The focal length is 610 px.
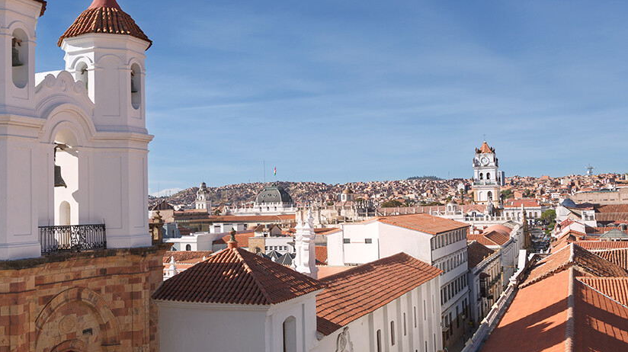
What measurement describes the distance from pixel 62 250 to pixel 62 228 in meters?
0.52

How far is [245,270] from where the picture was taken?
17.3 metres

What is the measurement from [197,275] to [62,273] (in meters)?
4.48

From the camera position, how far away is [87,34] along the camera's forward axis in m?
15.9

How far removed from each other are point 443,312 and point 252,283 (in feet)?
79.2

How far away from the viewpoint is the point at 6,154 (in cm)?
1260

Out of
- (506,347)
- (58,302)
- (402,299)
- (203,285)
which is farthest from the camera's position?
(402,299)

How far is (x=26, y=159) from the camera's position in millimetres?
13111

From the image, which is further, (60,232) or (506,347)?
(506,347)

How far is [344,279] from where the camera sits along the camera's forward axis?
25.0m

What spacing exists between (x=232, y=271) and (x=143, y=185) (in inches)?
139

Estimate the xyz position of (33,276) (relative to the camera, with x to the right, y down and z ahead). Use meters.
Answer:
(-6.09, 2.18, 12.91)

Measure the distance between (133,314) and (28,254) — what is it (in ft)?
11.9

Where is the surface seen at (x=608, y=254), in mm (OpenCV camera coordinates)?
(17710, 4748, 38351)

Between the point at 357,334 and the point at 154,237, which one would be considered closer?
the point at 154,237

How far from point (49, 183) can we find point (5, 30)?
12.2 feet

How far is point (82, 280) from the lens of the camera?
569 inches

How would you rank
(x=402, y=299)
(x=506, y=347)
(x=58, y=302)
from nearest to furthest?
(x=58, y=302) < (x=506, y=347) < (x=402, y=299)

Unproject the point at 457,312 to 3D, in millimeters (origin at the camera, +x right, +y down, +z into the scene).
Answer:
(9837, 9366, 43120)

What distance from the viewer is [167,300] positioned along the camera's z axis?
54.5 ft

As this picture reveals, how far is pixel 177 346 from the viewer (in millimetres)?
16935

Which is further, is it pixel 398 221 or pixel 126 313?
pixel 398 221

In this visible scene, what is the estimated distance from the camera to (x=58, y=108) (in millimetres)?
14322
